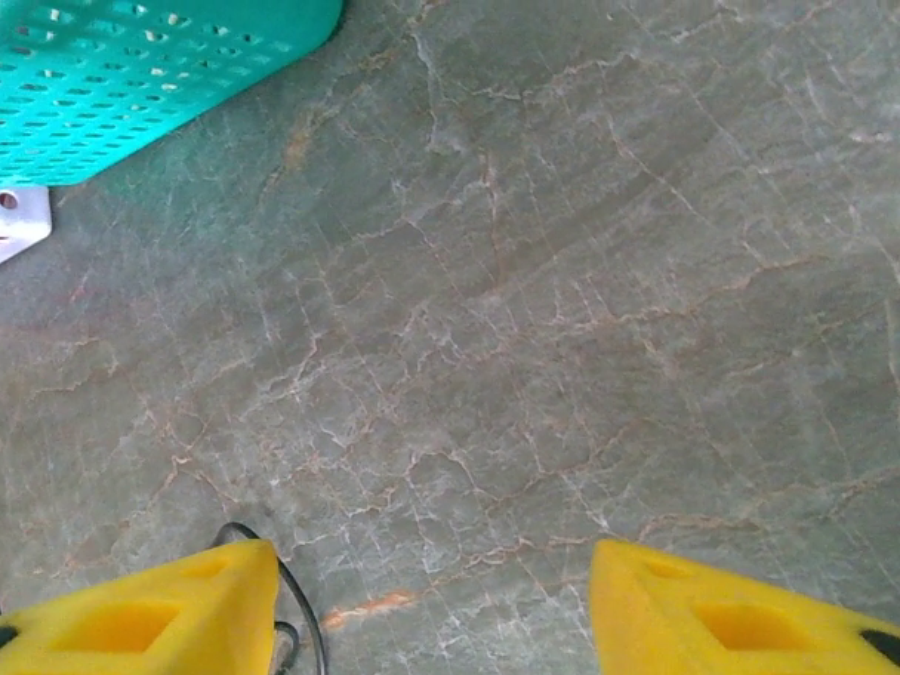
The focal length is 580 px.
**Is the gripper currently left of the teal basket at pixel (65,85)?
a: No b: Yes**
a

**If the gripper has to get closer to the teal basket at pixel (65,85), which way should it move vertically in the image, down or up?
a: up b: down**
a

